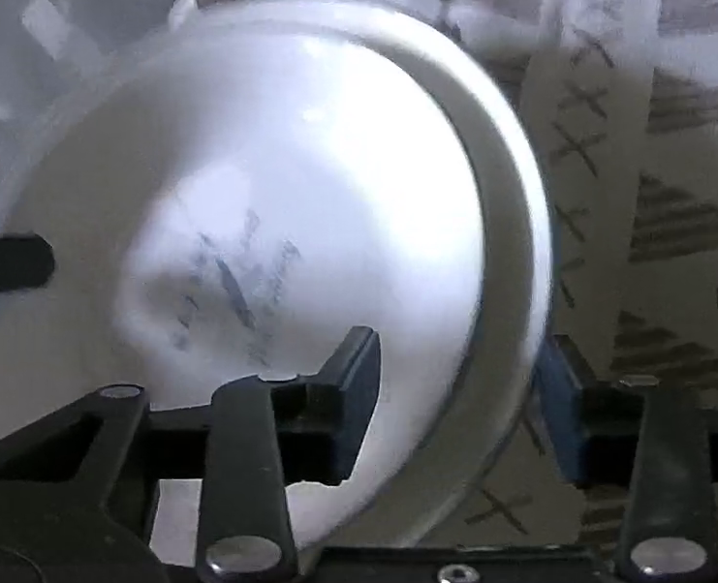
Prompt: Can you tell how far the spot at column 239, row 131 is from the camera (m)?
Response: About 0.214 meters

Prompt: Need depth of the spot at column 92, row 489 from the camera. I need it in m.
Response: About 0.071 meters

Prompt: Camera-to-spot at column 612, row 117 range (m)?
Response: About 0.231 meters

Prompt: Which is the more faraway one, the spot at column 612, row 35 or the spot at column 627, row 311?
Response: The spot at column 612, row 35

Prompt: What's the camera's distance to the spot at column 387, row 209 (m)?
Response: About 0.187 meters

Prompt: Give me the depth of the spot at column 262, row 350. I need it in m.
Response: About 0.197 meters

